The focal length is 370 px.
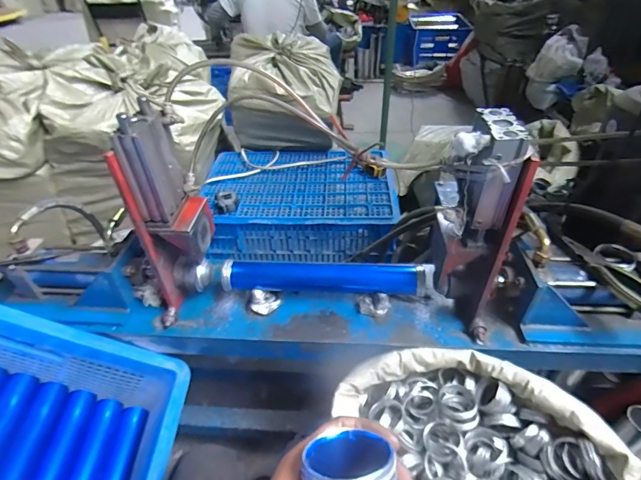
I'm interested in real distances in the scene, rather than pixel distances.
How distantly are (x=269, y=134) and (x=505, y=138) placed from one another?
107.2 cm

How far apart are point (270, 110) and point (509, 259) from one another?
3.175 feet

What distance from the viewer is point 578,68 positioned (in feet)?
5.614

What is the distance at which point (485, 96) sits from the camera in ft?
7.990

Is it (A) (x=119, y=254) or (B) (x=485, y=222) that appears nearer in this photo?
(B) (x=485, y=222)

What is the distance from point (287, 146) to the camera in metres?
1.396

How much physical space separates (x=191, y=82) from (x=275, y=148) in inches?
14.12

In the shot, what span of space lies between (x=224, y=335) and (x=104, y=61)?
86.4cm

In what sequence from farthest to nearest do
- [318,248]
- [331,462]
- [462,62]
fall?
1. [462,62]
2. [318,248]
3. [331,462]

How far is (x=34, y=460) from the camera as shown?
652 millimetres

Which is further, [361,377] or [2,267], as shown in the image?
[2,267]

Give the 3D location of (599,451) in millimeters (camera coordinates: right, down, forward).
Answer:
(354, 270, 476)

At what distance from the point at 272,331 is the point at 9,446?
19.45 inches

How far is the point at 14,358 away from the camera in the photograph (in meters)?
0.682

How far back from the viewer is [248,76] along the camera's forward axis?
46.56 inches

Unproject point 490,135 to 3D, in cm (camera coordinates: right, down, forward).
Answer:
(20.3, -12.6, 44.8)

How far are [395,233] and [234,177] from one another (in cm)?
62.0

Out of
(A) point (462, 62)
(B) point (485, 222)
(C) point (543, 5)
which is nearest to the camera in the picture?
(B) point (485, 222)

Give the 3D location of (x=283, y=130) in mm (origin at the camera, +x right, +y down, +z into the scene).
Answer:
(-140, -407, 1395)

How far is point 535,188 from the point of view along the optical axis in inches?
39.11

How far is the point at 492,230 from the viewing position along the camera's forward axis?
1.728ft

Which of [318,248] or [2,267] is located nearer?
[2,267]

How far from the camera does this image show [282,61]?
3.899ft
